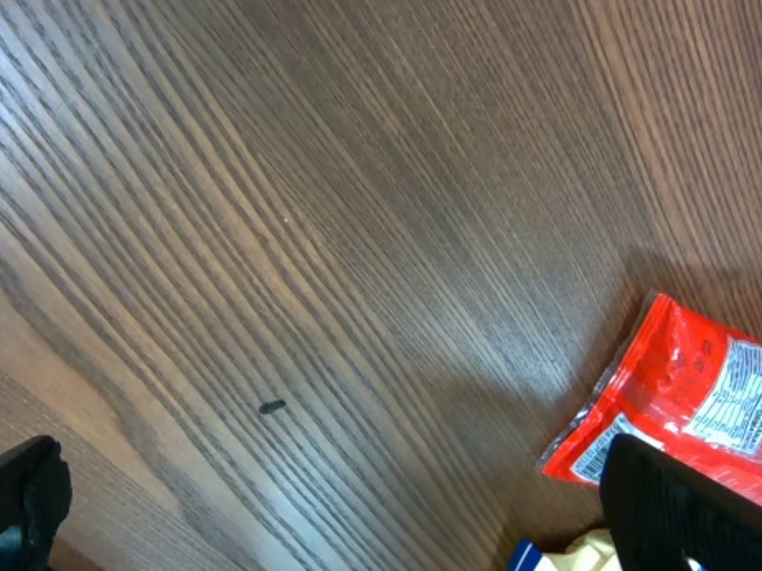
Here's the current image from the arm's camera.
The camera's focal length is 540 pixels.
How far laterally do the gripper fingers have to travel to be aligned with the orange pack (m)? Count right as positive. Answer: 0.164
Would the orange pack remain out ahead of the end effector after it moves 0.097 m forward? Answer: Yes
